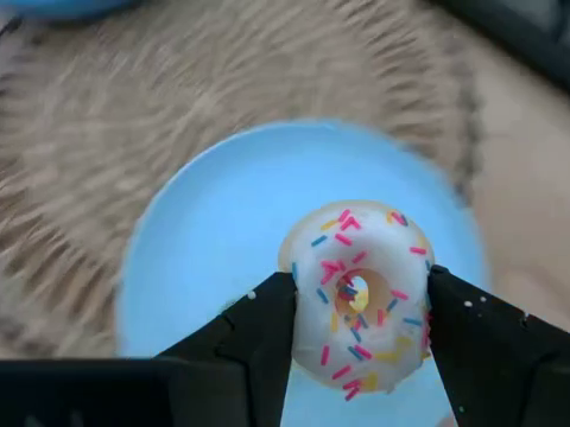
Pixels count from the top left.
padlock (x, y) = not visible
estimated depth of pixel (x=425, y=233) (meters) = 0.204
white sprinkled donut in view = YES
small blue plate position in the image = (x=203, y=225)
